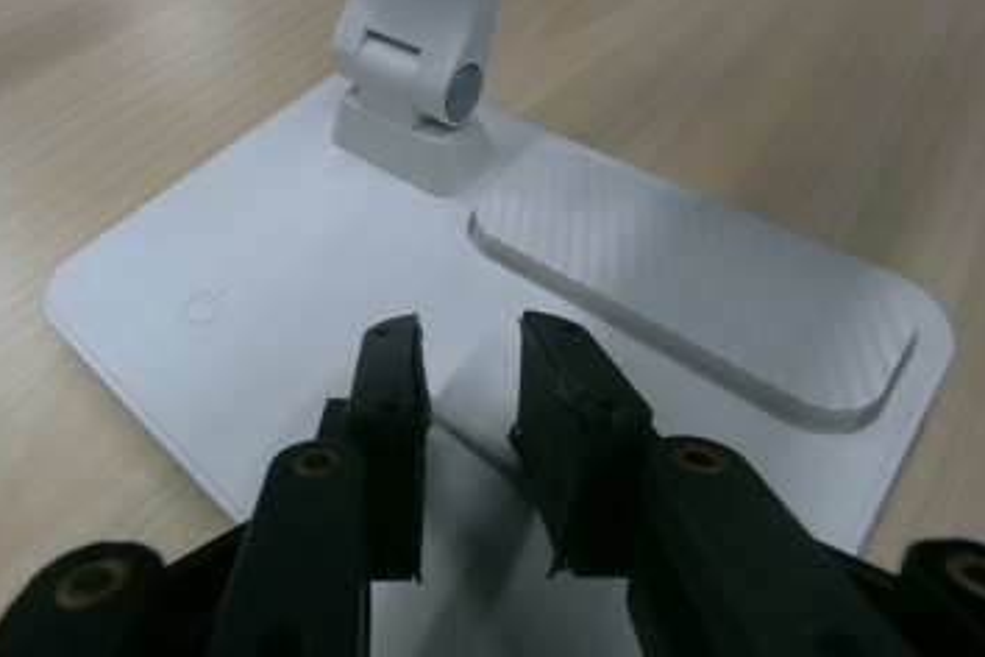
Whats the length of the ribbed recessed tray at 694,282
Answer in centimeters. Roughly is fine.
9 cm.
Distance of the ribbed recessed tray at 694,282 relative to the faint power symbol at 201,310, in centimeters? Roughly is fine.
11 cm.
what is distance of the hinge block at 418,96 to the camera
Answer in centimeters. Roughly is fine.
14 cm.
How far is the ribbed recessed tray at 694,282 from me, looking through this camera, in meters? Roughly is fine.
0.12 m.
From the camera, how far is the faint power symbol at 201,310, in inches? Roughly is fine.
5 in.
